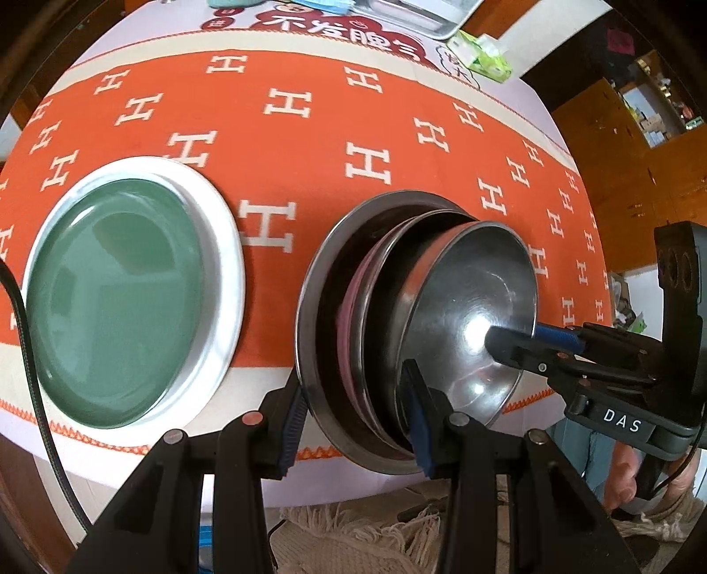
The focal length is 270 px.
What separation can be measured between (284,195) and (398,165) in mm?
122

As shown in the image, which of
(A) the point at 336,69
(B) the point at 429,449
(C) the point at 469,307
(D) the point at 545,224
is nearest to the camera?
(B) the point at 429,449

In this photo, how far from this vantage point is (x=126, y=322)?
0.472 ft

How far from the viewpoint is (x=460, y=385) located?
0.460ft

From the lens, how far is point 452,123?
0.297m

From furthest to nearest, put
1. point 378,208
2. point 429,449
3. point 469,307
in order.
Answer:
point 469,307
point 378,208
point 429,449

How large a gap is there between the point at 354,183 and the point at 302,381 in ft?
0.620

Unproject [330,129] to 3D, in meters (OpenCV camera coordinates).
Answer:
(-0.021, -0.169, 0.232)

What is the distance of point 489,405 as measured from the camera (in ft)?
0.467

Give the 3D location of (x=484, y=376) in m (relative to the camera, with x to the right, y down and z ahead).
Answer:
(0.080, 0.046, 0.145)

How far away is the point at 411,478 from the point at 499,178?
1.239ft

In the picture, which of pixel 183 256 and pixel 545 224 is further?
pixel 545 224

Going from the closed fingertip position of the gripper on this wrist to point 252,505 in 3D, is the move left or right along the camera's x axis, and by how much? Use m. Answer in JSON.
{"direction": "left", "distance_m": 0.021}

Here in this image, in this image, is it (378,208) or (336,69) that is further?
(336,69)

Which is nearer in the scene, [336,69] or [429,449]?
[429,449]

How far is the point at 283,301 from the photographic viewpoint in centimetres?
19.5

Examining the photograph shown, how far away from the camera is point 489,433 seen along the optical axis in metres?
0.067

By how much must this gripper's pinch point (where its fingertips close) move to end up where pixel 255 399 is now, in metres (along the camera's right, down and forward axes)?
(-0.069, 0.037, 0.047)

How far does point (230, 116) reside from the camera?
199mm

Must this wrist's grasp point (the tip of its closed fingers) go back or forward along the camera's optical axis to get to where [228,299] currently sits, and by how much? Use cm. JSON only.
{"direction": "forward", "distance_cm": 3.4}

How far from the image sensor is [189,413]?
5.69 inches

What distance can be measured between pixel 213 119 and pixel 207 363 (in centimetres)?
22.0

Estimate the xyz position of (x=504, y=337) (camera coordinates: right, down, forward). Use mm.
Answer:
(88, 22, 138)

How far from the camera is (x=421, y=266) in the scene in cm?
9.7

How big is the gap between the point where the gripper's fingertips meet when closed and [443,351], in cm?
5.0

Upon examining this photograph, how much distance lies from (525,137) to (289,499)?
25.12 inches

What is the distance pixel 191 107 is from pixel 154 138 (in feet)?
0.166
